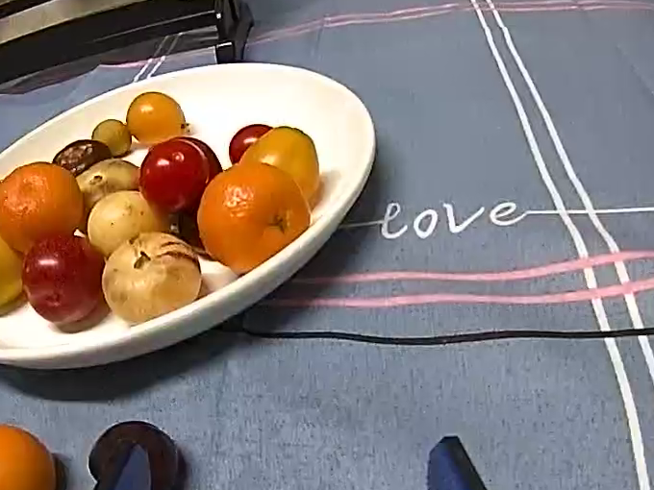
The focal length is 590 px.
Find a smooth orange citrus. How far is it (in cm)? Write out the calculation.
Pixel: (254, 209)
Edge pixels: (204, 245), (293, 179)
Size in the image = sqrt((293 - 204)**2 + (245 - 179)**2) = 111 px
True size ~ 4.5 cm
Depth = focal length * true size / size in the image = 590 * 4.5 / 111 = 23.9 cm
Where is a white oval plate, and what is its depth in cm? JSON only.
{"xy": [222, 97], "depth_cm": 37.1}
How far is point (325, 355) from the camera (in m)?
0.221
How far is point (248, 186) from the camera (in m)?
0.229
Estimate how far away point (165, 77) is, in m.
0.385
